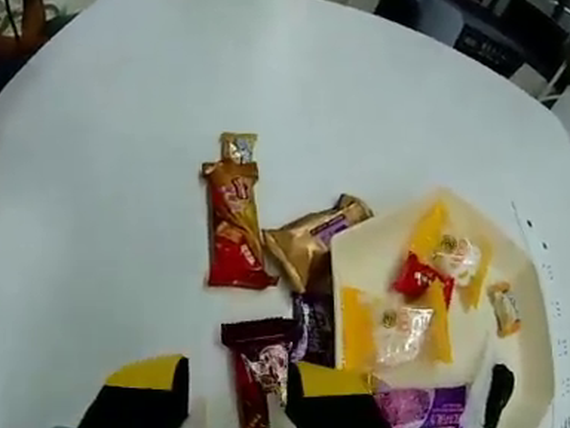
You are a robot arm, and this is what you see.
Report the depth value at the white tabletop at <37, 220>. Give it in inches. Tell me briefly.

The range from the camera to the white tabletop at <37, 220> is 6.1 inches.

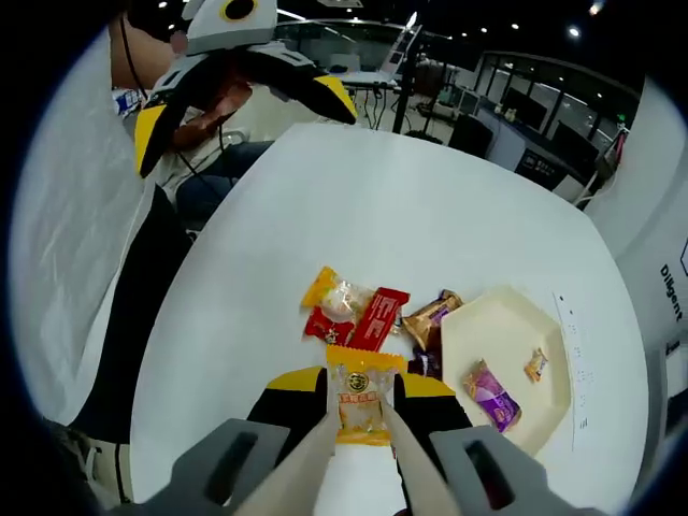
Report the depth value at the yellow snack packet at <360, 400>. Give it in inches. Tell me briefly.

The range from the camera to the yellow snack packet at <360, 400> is 4.4 inches.

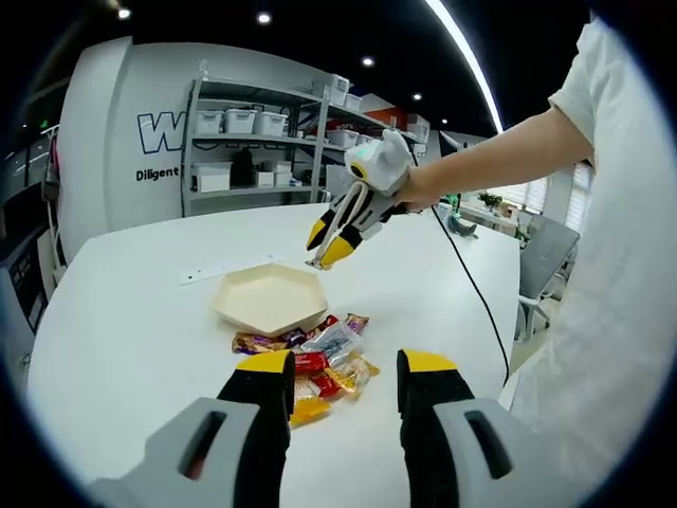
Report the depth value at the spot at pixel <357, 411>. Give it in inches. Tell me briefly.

The range from the camera to the spot at pixel <357, 411> is 8.8 inches.

